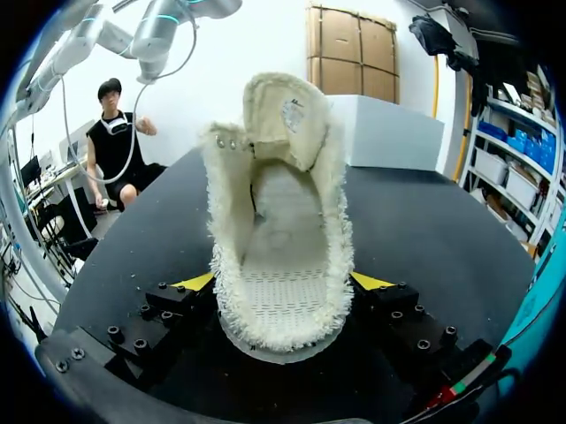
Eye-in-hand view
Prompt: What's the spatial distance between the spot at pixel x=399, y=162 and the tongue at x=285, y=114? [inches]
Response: Measured point to point, the spot at pixel x=399, y=162 and the tongue at x=285, y=114 are 12.9 inches apart.

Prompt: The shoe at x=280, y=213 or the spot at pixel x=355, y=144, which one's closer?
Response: Of the spot at pixel x=355, y=144 and the shoe at x=280, y=213, the camera is closer to the shoe at x=280, y=213.

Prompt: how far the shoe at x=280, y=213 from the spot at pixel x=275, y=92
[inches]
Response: The estimated distance from the spot at pixel x=275, y=92 to the shoe at x=280, y=213 is 4.4 inches.

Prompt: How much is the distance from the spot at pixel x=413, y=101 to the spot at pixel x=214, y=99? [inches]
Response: Between the spot at pixel x=413, y=101 and the spot at pixel x=214, y=99, the distance is 64.5 inches.

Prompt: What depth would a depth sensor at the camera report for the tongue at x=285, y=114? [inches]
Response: The tongue at x=285, y=114 has a depth from the camera of 6.1 inches.

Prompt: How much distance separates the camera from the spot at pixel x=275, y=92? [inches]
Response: The z-distance from the camera to the spot at pixel x=275, y=92 is 5.5 inches.

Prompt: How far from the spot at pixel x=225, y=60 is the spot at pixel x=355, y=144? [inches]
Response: A straight line from the spot at pixel x=355, y=144 to the spot at pixel x=225, y=60 would be 55.0 inches long.

